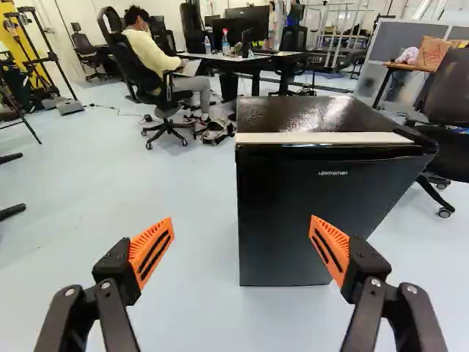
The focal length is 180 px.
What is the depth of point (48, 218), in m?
1.23
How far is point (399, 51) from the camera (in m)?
2.41
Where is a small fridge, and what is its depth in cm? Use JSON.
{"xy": [326, 158], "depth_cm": 40.0}
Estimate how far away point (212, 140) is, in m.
1.98
